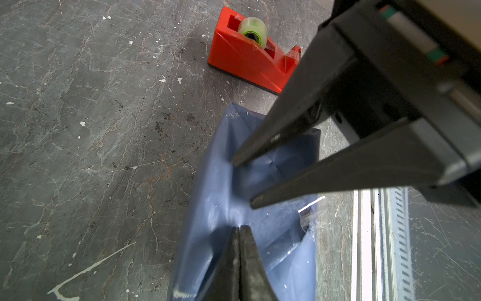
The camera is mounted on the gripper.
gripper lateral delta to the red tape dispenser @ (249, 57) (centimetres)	1.6 right
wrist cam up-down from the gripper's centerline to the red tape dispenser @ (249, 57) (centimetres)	8.2 up
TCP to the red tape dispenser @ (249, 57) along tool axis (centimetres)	23.5
